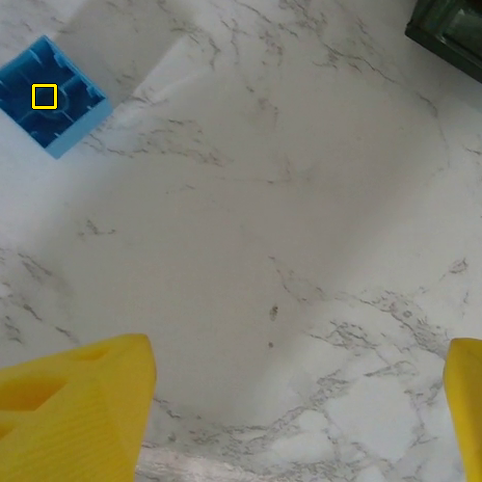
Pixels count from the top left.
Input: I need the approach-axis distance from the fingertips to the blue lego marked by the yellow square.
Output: 3.8in
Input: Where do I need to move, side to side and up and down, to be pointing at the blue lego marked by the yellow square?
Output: Left: 4.1in / up: 1.6in
